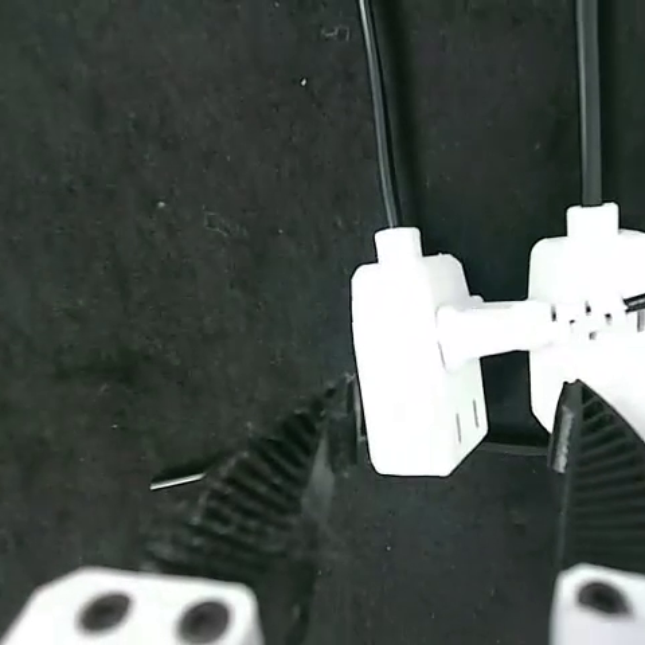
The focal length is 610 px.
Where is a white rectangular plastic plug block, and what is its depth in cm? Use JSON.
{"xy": [425, 409], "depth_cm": 13.3}
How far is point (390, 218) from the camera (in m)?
0.151
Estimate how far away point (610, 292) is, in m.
0.136
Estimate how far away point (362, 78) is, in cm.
14.4
